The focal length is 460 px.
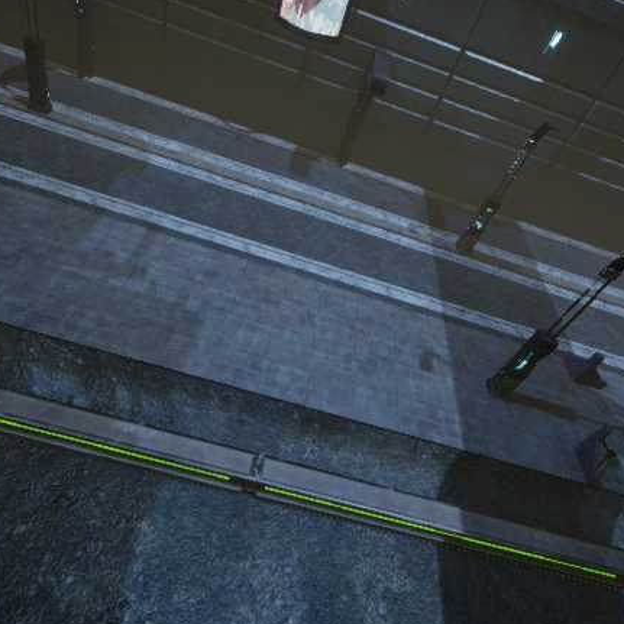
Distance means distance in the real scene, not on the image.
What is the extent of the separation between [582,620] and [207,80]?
22989 mm

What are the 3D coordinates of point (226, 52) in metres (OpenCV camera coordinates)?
(-3.63, -10.97, 19.77)

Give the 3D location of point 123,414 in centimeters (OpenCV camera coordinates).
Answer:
(-447, 245, 1090)

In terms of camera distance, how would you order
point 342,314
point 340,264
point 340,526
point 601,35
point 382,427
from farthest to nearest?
1. point 601,35
2. point 340,264
3. point 342,314
4. point 382,427
5. point 340,526

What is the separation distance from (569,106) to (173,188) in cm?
1669

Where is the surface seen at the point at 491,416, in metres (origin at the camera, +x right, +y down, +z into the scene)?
(5.09, 2.97, 13.18)

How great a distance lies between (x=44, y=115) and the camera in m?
17.4

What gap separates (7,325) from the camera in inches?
419

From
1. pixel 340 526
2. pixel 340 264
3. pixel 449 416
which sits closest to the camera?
pixel 340 526

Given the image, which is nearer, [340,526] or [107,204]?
[340,526]

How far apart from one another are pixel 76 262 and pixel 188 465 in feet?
21.5

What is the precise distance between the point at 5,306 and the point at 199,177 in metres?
8.80

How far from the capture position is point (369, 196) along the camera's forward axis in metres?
20.6

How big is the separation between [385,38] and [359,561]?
738 inches

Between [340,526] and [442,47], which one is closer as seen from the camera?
[340,526]

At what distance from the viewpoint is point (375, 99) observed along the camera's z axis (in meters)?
20.4

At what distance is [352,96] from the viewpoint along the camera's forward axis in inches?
803

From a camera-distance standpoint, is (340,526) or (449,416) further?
(449,416)

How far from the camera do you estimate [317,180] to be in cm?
2024

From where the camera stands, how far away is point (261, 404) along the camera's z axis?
1145 centimetres

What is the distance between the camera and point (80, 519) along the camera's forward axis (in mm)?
9197

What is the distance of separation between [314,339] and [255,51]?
1358 centimetres

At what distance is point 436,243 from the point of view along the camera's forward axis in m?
19.3
